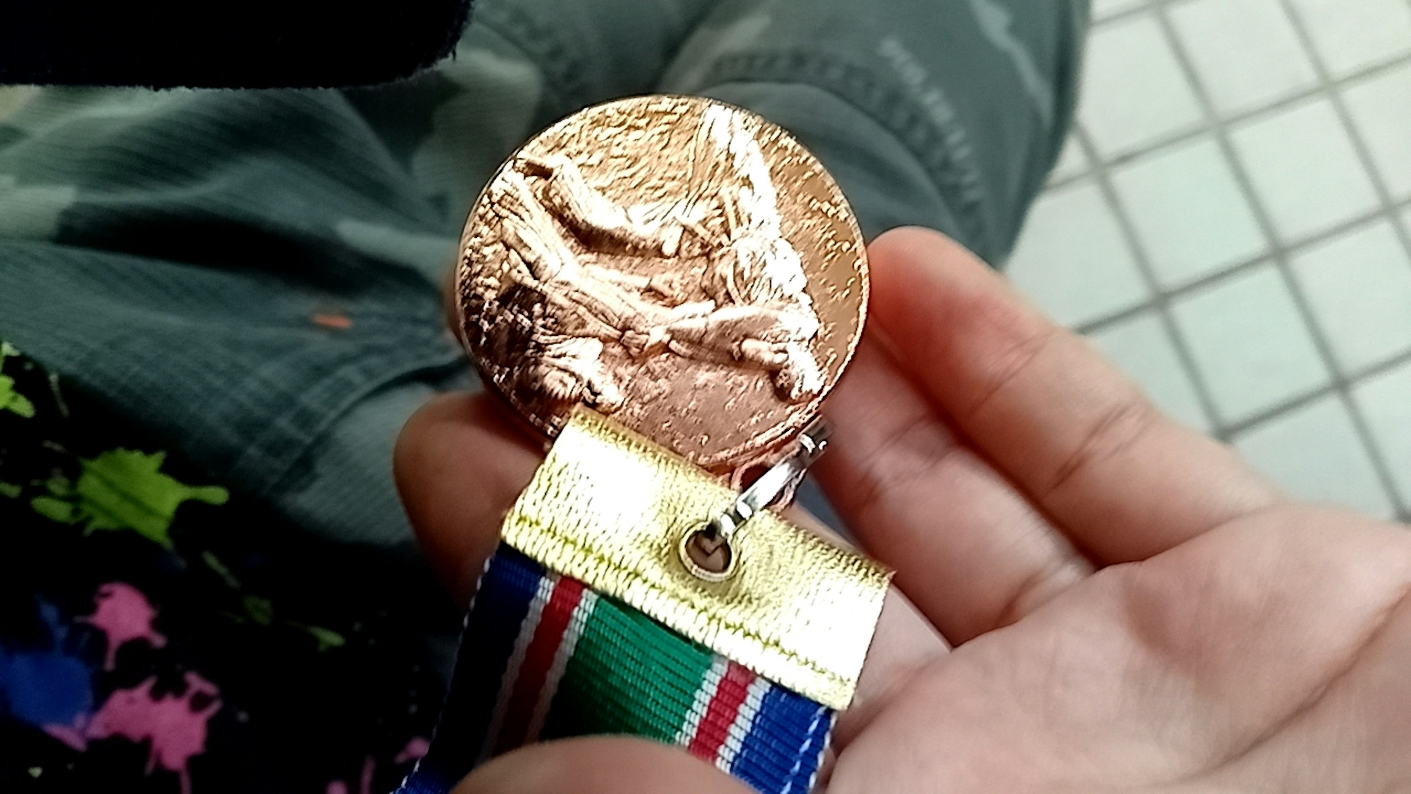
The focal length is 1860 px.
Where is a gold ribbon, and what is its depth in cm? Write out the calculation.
Pixel: (642, 567)
Endpoints: (538, 471), (865, 649)
Span in pixels = √((865 − 538)² + (649 − 471)²) = 372 px
Physical span ≈ 3.5 cm
Depth = focal length × physical span / span in pixels = 1860 × 3.5 / 372 = 17.5 cm
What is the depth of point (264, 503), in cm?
20.2
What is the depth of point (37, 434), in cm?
19.5
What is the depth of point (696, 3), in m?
0.256
